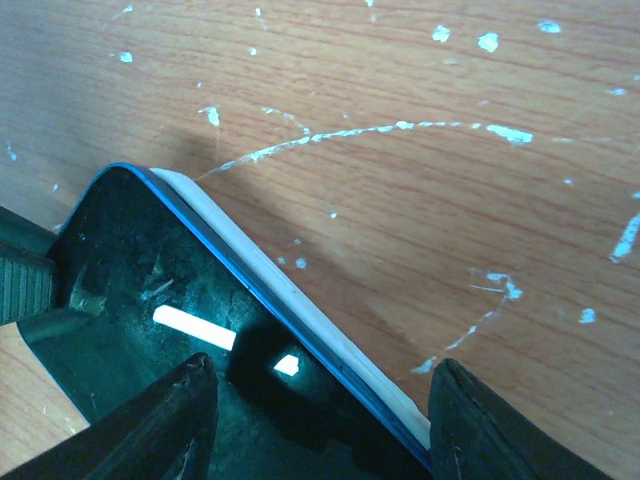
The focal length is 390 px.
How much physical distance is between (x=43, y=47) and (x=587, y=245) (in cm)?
20.9

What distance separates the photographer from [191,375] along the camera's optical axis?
7.8cm

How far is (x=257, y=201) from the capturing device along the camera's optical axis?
0.12 metres

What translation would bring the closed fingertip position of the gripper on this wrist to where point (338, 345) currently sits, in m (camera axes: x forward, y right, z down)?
(0.008, 0.004, -0.004)

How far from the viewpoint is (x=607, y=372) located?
0.290 feet

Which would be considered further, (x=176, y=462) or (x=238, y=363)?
(x=238, y=363)

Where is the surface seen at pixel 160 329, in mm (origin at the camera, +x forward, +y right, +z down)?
(108, -44, 25)

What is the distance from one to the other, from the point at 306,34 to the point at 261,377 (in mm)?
100

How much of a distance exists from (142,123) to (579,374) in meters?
0.15

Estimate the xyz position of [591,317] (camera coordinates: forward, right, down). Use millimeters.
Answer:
(90, 63, 18)

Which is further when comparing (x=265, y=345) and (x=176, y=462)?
(x=265, y=345)

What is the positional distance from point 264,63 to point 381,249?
0.07 meters

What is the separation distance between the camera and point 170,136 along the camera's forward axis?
0.14m

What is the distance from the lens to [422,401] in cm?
10.3

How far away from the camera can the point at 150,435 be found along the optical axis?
6.2 cm

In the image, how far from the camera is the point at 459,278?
0.10m

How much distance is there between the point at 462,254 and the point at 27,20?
200 mm

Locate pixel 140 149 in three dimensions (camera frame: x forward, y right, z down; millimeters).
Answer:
(141, -65, -32)

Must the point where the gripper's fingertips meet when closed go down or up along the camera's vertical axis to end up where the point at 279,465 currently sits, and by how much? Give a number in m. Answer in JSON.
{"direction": "down", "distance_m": 0.026}

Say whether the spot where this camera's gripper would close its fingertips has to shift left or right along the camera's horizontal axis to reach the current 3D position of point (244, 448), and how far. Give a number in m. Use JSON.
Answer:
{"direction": "left", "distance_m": 0.021}

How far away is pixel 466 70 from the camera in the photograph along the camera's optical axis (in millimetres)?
101

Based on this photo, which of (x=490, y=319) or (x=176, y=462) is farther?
(x=490, y=319)

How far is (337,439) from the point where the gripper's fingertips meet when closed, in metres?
0.02

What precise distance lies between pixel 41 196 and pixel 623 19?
7.93 inches

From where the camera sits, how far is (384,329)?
4.23 inches
